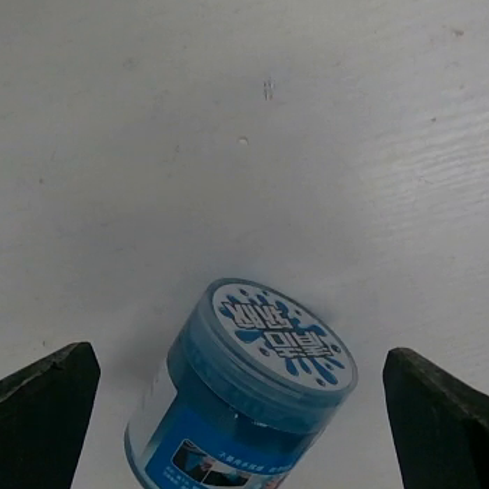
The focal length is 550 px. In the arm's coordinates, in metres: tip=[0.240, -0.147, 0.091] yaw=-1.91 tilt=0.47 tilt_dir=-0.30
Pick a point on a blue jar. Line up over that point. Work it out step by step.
Blue jar: at (242, 403)
Where the gripper would land: (249, 259)
Gap right in the picture ≈ 0.000 m
Gap up in the picture ≈ -0.025 m
Picture right, in the arm's axes = (cos(yaw), sin(yaw)) = (cos(-1.91), sin(-1.91)) = (-0.333, -0.943)
Picture up, in the arm's axes = (-sin(yaw), cos(yaw)) = (0.943, -0.333)
Move = gap right * picture right + gap up * picture up = 0.000 * (-0.333, -0.943) + (-0.025) * (0.943, -0.333) = (-0.024, 0.008) m
New position = tip + move = (0.240, -0.147) + (-0.024, 0.008) = (0.216, -0.139) m
Length of the move = sqrt((-0.024)^2 + 0.008^2) = 0.025 m
Lined up already (within 0.02 m)? 0.025 >= 0.02, so no
